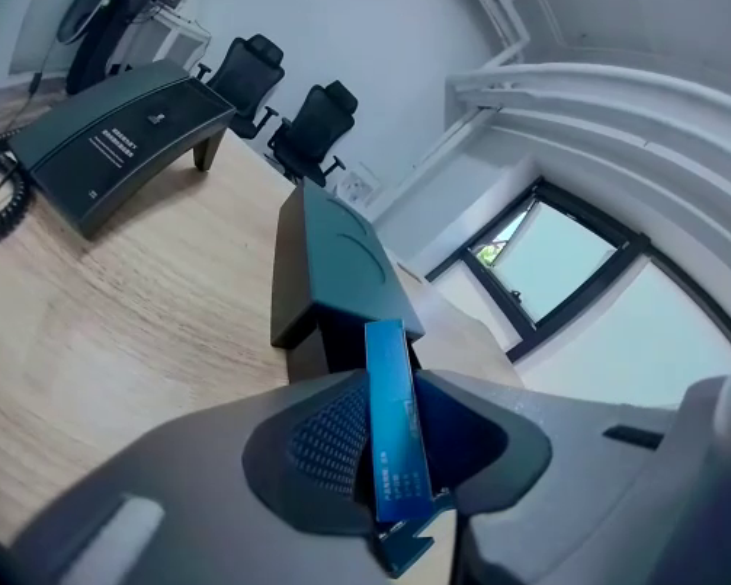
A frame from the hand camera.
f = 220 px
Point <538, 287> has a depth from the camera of 132 cm.
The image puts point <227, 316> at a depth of 17 cm.
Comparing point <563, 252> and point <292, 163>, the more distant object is point <292, 163>.
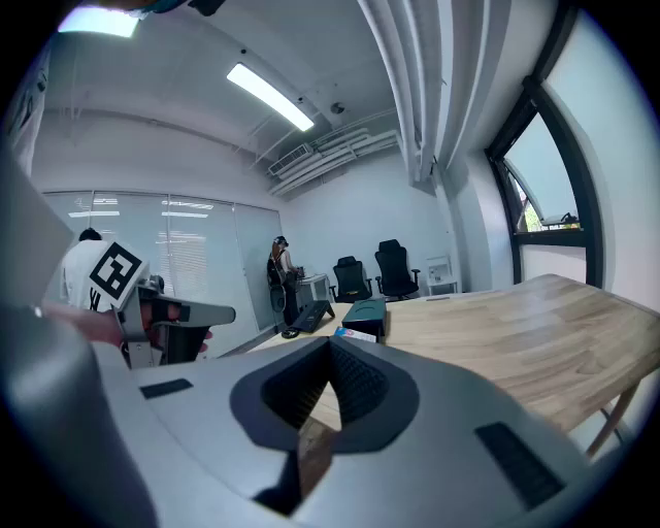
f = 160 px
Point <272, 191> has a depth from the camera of 313 cm.
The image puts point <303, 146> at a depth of 226 cm.
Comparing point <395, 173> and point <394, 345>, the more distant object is point <395, 173>.
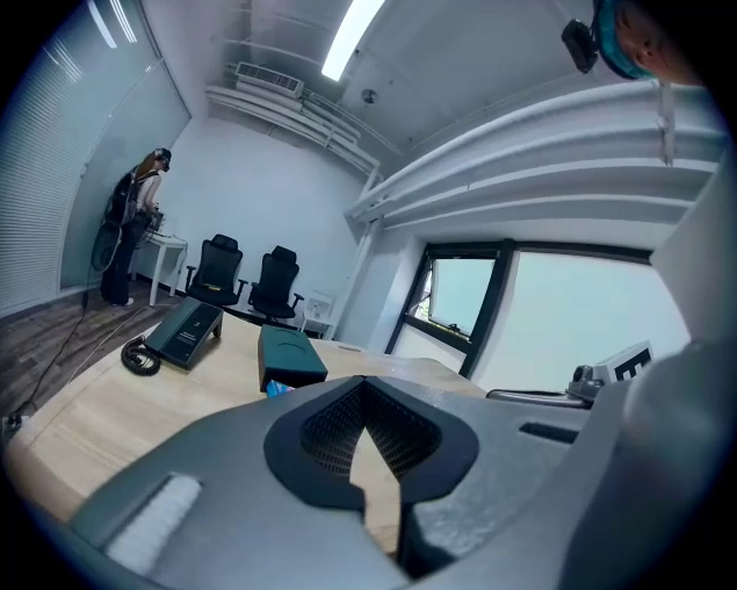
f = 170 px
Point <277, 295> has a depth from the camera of 221 cm.
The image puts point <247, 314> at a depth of 216 cm.
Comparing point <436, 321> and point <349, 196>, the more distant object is point <349, 196>.
